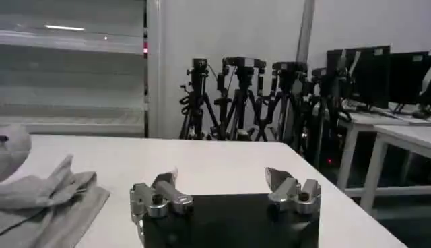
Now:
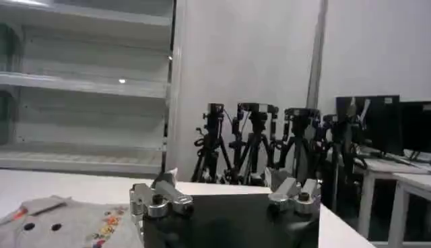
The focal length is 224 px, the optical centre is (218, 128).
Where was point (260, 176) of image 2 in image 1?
[247, 133]
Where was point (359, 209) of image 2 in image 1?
[341, 162]
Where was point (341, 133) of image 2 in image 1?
[329, 88]
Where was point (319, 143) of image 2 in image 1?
[306, 98]
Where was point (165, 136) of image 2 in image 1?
[145, 94]
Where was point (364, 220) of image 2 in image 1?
[345, 172]
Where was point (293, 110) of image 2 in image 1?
[281, 65]
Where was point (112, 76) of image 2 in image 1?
[86, 31]
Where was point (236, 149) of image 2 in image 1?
[221, 106]
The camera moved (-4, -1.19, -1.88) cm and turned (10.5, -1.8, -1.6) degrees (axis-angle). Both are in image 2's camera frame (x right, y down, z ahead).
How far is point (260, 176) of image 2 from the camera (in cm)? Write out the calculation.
Match in image 1: (247, 133)
Lens distortion: small
Corrected for the turn = (247, 133) rotated by (-10.5, 1.8, 1.6) degrees = (254, 176)
Shift in x = 254 - 260 = -6 px, too small to triangulate
Depth ≈ 136.2 cm
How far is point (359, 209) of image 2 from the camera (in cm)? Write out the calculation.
Match in image 1: (341, 162)
Lens distortion: small
Corrected for the turn = (341, 162) rotated by (-10.5, 1.8, 1.6) degrees = (355, 211)
Shift in x = 355 - 359 = -4 px, too small to triangulate
Depth ≈ 131.8 cm
